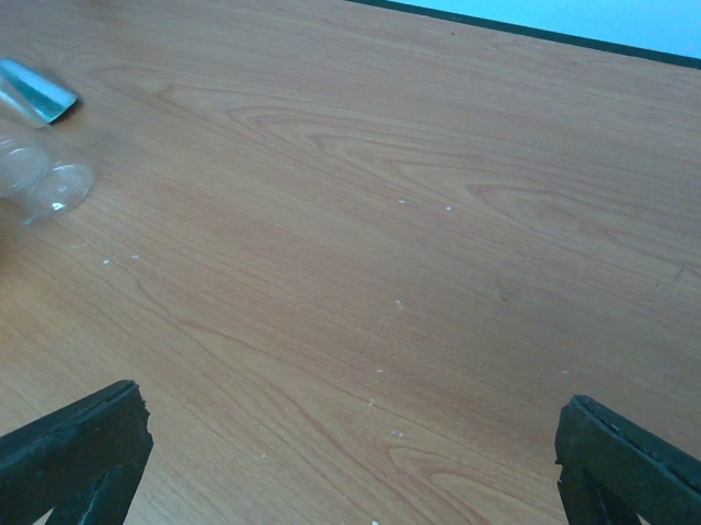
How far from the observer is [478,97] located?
0.37 meters

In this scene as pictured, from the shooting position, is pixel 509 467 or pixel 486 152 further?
pixel 486 152

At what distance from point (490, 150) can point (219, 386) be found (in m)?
0.27

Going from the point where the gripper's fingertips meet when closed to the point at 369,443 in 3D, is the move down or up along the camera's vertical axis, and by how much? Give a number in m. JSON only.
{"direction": "down", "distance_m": 0.071}

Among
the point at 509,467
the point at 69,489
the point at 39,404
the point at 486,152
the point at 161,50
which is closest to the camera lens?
the point at 69,489

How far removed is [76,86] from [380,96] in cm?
33.8

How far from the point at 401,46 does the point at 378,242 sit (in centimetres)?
23.0

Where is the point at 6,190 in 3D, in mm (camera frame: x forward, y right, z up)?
(393, -320, 66)

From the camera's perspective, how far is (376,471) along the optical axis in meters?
0.24

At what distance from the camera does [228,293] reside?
308 millimetres

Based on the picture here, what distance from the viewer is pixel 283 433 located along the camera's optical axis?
25.5 centimetres

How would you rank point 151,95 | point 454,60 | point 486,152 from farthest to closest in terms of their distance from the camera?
point 151,95 > point 454,60 > point 486,152

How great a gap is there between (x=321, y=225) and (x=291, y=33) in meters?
0.26

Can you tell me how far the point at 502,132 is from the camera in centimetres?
34.9

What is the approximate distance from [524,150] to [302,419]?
0.26 metres

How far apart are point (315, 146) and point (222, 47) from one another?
0.646 ft

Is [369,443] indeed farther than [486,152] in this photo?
No

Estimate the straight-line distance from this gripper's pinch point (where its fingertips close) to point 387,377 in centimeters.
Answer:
17.4

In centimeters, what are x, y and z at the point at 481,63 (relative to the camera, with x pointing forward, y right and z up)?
(39.4, 12.0, 18.3)

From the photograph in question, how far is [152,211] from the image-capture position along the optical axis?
0.36 meters

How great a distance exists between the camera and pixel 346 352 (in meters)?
0.28

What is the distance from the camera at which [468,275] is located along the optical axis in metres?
0.29

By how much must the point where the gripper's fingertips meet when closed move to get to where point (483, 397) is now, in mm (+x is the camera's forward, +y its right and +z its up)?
(155, 76, -46)

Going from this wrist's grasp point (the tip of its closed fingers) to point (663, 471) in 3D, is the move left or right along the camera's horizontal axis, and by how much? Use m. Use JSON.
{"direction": "right", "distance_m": 0.044}

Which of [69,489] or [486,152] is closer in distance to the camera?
[69,489]

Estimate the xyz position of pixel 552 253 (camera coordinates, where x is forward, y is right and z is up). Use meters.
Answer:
(0.290, 0.136, 0.006)

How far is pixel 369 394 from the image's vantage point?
0.854 ft
